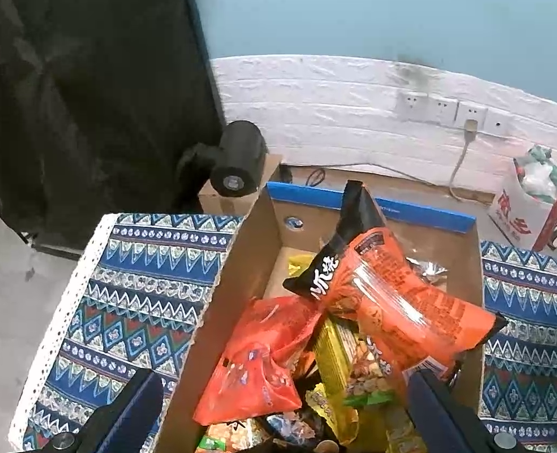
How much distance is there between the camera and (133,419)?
0.249ft

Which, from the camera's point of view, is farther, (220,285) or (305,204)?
(305,204)

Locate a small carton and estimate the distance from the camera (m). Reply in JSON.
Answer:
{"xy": [219, 204], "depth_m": 0.916}

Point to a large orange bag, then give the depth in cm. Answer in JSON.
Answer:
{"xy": [404, 305], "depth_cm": 19.0}

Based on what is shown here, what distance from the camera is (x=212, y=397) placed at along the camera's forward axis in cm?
24.5

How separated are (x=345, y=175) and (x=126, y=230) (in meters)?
0.745

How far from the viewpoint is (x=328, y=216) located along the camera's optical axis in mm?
360

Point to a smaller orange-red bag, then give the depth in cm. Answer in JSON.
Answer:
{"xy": [253, 369], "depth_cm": 23.1}

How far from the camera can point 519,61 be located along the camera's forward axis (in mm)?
597

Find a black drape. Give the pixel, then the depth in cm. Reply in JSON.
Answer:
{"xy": [70, 78], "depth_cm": 42.9}

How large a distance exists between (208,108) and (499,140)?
2.734 ft

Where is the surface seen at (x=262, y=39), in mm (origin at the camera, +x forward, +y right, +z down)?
(772, -42, -497)

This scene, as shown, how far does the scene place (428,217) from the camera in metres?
0.309

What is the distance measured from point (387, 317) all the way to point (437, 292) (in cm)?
4.1

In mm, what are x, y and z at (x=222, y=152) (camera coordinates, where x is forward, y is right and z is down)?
(879, -151, -204)

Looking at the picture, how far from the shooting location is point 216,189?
2.910ft

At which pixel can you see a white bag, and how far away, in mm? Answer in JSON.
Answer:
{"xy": [531, 203], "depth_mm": 653}

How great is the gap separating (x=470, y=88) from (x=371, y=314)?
803 mm

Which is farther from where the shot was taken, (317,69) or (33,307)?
(33,307)

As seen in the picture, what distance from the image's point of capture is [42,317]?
86.7cm

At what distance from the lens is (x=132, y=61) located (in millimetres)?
555

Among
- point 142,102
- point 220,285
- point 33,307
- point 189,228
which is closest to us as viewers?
point 220,285
